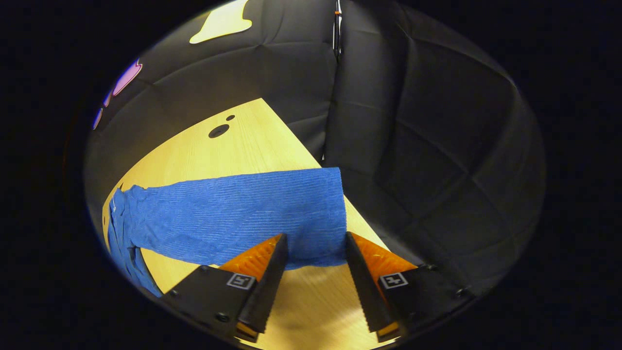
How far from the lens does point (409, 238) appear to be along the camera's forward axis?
0.600 meters

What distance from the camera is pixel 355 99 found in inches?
18.38

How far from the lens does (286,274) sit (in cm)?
11.8

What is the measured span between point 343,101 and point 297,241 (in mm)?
547

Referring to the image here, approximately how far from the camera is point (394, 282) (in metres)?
0.057

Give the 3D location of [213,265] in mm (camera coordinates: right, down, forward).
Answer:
(-102, 101, 112)

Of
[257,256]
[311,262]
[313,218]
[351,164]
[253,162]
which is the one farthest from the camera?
[351,164]

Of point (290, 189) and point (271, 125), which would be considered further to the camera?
point (271, 125)

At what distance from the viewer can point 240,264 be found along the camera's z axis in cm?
8.5

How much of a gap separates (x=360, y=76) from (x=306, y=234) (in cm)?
54.0

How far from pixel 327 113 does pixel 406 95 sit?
33.5 centimetres

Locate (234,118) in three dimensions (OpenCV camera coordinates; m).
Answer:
(-0.195, -0.172, 0.329)

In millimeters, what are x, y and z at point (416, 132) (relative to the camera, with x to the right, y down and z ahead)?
(330, -166, 394)

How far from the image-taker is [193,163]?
229 millimetres

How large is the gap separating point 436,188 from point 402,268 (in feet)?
1.668

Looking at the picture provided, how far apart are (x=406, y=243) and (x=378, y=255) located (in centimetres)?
73.5

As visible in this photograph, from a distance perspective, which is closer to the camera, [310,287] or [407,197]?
[310,287]

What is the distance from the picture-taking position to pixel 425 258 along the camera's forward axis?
0.521 meters

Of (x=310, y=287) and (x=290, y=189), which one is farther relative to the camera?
(x=290, y=189)

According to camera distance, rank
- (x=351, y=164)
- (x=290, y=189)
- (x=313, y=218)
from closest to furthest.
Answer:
(x=313, y=218), (x=290, y=189), (x=351, y=164)

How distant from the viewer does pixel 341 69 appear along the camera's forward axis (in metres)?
0.408

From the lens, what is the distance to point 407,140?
436mm

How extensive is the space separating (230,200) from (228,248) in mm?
67
